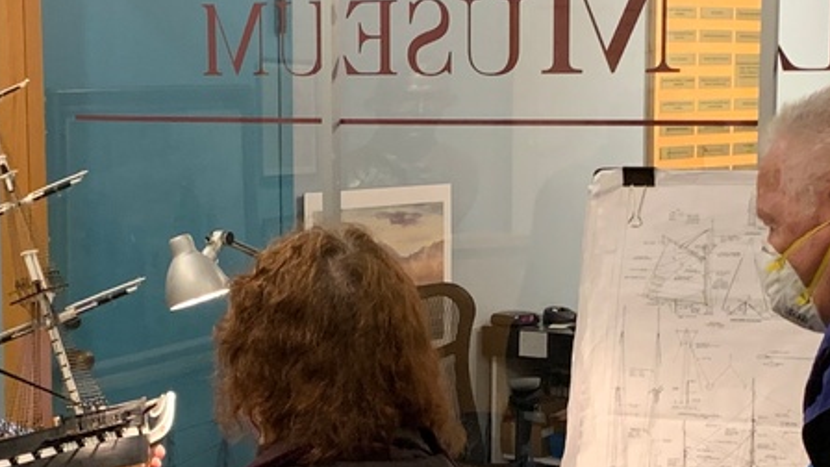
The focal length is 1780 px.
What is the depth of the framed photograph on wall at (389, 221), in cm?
355.1
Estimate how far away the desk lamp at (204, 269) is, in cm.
313.7
